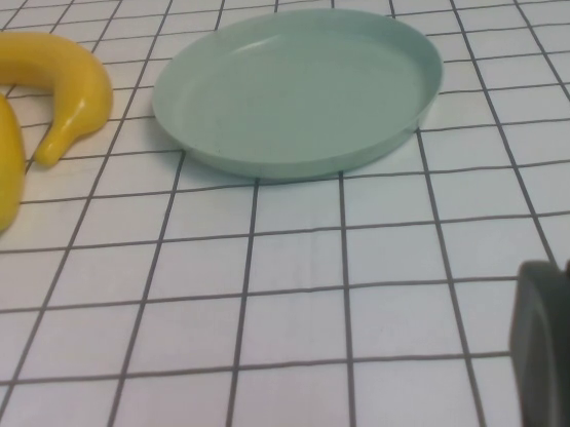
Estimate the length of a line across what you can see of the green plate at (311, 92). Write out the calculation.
Real size ≈ 18.3 cm
Opposite edges: (154, 109), (441, 80)
Size in pixels = √((441 − 154)² + (109 − 80)²) = 288 px
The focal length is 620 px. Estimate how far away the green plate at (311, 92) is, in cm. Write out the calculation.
Depth = focal length × real size / size in pixels = 620 × 18.3 / 288 = 39.4 cm
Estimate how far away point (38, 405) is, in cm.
25.1
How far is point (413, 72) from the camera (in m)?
0.422
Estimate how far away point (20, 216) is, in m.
0.342
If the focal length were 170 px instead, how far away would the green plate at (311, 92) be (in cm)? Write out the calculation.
Depth = focal length × real size / size in pixels = 170 × 18.3 / 288 = 10.8 cm
